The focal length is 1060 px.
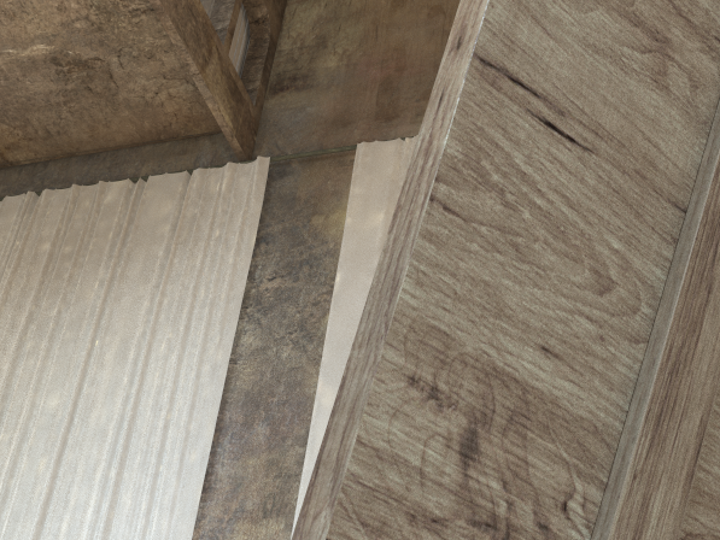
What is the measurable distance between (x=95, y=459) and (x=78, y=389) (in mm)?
873

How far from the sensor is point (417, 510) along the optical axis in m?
0.44

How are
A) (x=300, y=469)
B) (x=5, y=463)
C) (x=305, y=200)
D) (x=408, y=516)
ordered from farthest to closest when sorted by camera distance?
(x=305, y=200)
(x=5, y=463)
(x=300, y=469)
(x=408, y=516)

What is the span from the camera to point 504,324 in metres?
0.48

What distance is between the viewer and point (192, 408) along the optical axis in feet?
31.9

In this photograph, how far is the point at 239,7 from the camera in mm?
11966

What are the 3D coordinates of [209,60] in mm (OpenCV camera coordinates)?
(-1548, -2122, 11067)

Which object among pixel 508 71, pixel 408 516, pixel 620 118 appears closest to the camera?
pixel 408 516

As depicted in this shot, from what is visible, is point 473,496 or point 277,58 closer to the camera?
point 473,496

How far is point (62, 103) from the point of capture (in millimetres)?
12193

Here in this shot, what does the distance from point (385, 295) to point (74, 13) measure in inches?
449

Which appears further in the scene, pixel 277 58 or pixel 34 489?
pixel 277 58

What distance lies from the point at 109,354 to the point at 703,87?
10.3 m

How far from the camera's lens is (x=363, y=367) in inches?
17.5

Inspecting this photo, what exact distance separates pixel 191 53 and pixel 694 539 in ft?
34.6

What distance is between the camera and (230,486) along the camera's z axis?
926 centimetres

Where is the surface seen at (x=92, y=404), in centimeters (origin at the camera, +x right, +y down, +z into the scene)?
(-261, 131, 1016)

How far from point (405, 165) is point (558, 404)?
34.1 feet

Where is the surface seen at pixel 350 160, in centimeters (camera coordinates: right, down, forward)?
(-11, -113, 1135)

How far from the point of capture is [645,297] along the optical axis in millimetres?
548

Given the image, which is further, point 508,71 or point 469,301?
point 508,71

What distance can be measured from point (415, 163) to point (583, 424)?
147 mm

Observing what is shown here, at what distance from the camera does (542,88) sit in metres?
0.53
